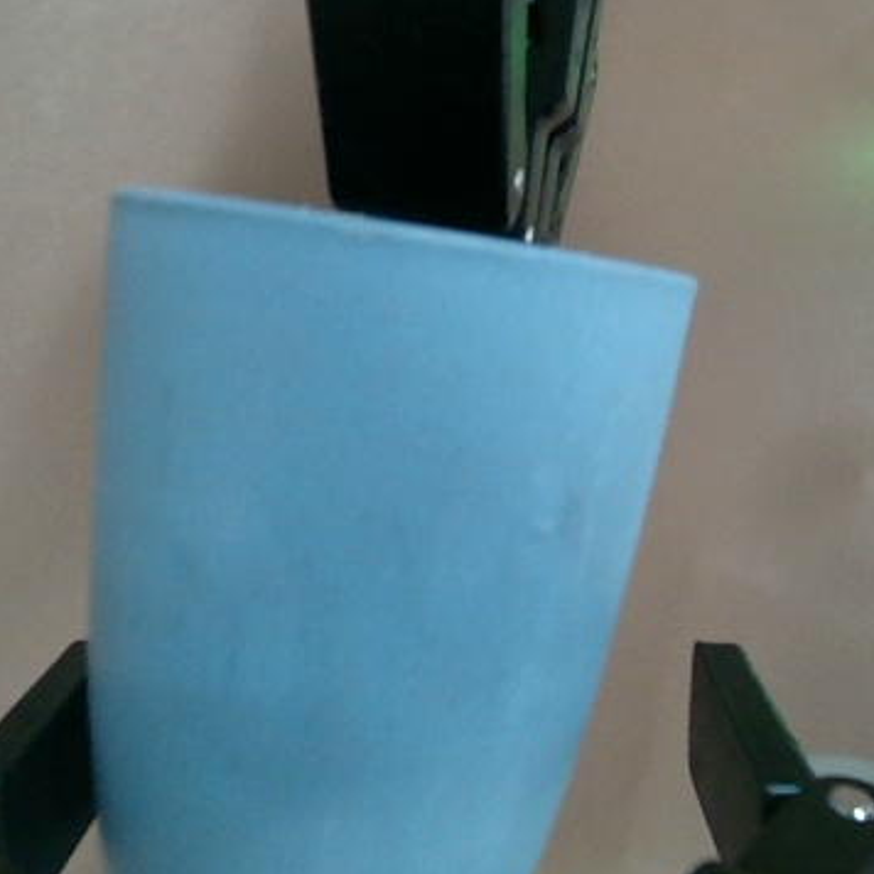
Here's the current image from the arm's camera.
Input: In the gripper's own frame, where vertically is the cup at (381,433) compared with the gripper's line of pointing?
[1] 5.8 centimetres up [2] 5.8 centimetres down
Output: [1]
